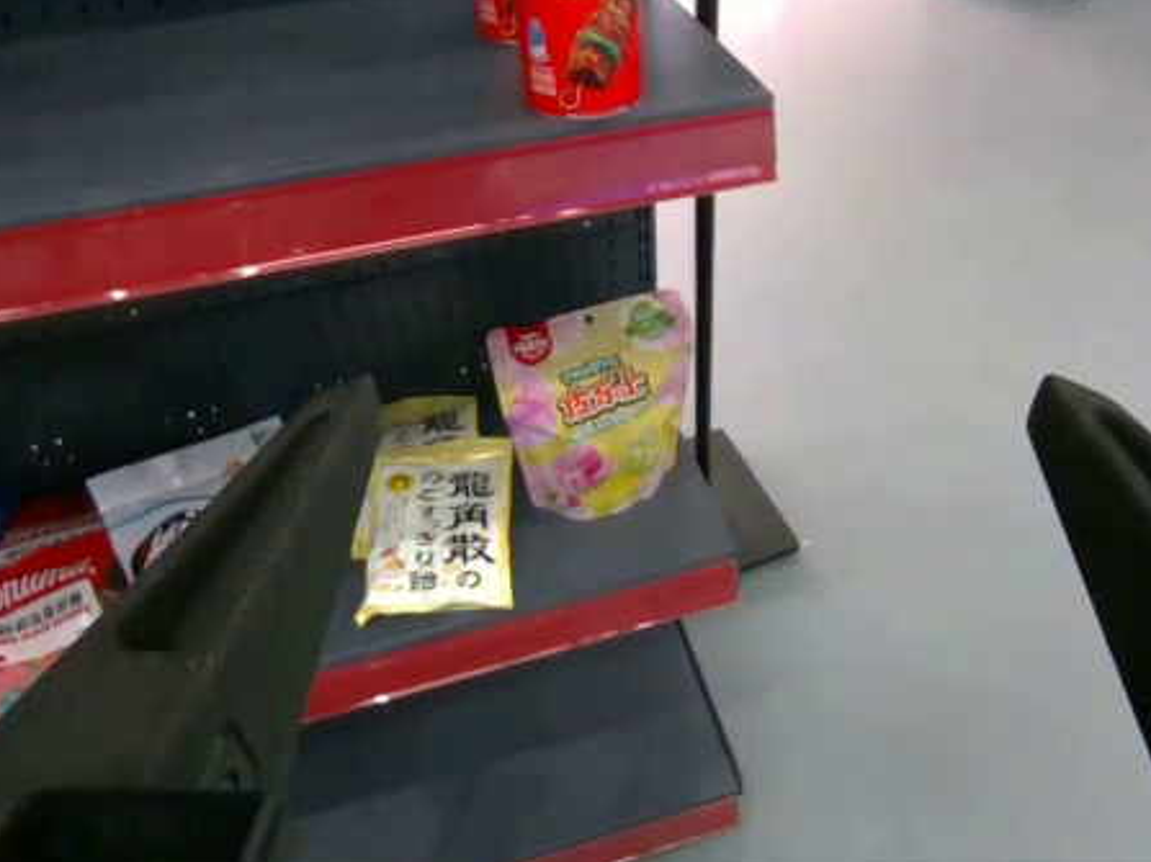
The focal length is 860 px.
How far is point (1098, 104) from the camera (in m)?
2.680
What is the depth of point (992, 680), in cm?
134.5
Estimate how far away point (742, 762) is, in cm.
125.9
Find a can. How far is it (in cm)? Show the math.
Pixel: (578, 21)
Edge pixels: (521, 45), (642, 45)
Size in the image = 642 − 521 = 121 px
Real size ≈ 6.3 cm
Distance from the camera = focal length × real size ÷ size in the image = 860 × 6.3 ÷ 121 = 44.8 cm
